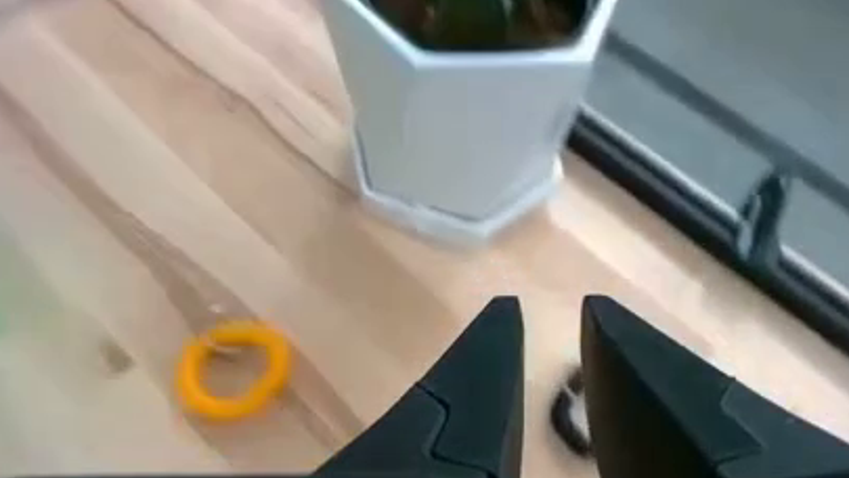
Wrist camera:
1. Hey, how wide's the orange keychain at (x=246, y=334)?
approximately 5.1 cm
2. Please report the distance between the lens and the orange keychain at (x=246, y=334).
approximately 33.7 cm
